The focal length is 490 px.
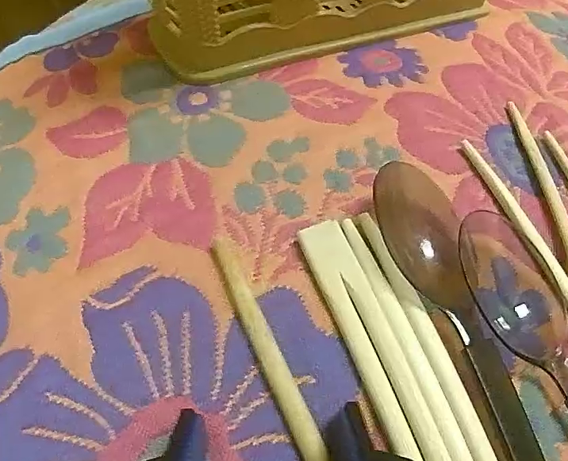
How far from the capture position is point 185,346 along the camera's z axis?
0.14 m

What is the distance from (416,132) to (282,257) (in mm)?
78

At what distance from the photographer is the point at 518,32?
239mm

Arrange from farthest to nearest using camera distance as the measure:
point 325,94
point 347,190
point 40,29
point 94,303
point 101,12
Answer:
point 40,29, point 101,12, point 325,94, point 347,190, point 94,303

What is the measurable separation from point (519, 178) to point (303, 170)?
84 mm

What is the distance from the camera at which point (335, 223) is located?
15.7 centimetres

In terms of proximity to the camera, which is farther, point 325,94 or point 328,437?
point 325,94

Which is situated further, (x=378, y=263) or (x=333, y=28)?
(x=333, y=28)

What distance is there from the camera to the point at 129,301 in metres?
0.14

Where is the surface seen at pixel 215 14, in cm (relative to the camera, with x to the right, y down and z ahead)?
(-2.7, -8.8, 18.2)

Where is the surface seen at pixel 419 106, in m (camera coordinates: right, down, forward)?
(0.056, -0.053, 0.195)

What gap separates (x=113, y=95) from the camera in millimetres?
201

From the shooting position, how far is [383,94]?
199 mm

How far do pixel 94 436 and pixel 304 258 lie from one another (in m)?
0.08

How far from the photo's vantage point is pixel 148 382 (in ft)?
0.42

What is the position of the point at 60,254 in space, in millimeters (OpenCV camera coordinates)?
(-76, 6, 154)

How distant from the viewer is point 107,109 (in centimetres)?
19.6

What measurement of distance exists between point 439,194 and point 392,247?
0.04 m

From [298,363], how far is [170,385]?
0.04m

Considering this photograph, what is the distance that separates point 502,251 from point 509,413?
0.186ft

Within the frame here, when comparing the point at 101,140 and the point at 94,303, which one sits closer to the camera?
the point at 94,303

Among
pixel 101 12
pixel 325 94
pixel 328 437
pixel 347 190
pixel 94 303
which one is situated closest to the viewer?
pixel 328 437

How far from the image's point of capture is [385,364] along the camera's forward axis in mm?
131
